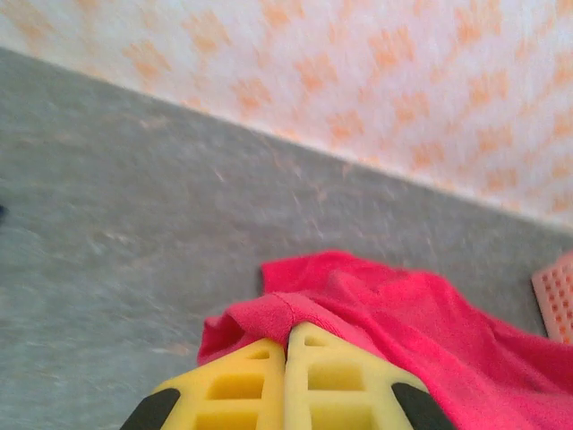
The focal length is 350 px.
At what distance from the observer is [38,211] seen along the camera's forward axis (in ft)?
1.11

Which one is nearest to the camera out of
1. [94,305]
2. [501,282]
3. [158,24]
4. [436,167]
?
[94,305]

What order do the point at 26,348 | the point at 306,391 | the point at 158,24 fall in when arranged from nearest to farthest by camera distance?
the point at 306,391 < the point at 26,348 < the point at 158,24

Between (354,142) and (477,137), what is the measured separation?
0.582 ft

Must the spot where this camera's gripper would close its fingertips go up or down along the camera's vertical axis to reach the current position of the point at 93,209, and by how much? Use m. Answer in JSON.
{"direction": "up", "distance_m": 0.042}

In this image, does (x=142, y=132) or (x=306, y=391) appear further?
(x=142, y=132)

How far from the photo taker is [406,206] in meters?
0.52

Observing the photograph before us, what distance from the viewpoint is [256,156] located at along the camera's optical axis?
474 millimetres

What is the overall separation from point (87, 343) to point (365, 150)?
1.442 ft

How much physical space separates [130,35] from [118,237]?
0.847 feet

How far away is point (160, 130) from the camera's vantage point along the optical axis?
445mm

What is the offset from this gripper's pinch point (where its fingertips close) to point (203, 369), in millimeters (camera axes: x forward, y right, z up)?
(-22, -17, 3)

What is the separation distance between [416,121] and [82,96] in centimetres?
44.5

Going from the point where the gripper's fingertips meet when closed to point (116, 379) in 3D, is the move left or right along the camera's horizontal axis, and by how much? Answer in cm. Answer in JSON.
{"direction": "left", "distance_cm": 13.6}

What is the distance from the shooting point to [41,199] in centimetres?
34.7

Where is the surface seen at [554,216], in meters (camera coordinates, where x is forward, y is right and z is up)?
(0.628, 0.491, -0.001)

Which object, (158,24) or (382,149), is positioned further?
(382,149)

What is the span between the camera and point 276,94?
482mm

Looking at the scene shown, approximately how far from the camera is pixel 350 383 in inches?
2.81

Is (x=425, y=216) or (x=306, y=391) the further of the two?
(x=425, y=216)

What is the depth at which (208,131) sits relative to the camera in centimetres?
47.1

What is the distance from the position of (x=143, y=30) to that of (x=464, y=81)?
15.98 inches

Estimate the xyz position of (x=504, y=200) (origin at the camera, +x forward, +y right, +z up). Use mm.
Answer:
(603, 384, 27)

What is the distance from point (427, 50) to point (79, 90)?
432 mm

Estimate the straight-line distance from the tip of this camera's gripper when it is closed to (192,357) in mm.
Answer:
252

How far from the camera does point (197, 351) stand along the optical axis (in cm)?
32.0

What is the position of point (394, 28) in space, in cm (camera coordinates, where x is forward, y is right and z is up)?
(40.2, 12.9, 21.6)
